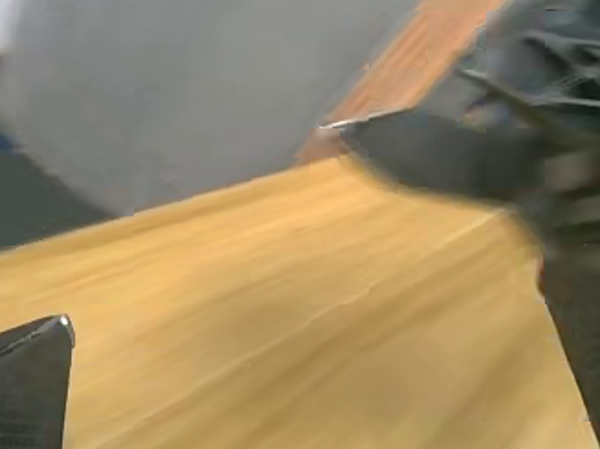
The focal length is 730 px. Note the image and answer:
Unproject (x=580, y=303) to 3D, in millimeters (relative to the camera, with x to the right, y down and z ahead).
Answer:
(38, 11, 100)

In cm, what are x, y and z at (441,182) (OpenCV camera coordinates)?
(4.4, -1.3, 22.8)

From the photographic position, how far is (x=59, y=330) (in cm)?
10.3

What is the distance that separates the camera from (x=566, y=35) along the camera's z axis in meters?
0.178

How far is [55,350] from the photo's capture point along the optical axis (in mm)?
100

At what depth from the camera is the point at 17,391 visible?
0.084 metres

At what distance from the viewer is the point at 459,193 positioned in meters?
0.228

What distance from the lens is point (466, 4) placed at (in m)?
0.536

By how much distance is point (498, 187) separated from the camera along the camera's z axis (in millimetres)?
223

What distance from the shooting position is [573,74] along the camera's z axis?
6.79 inches

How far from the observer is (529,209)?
0.220 metres
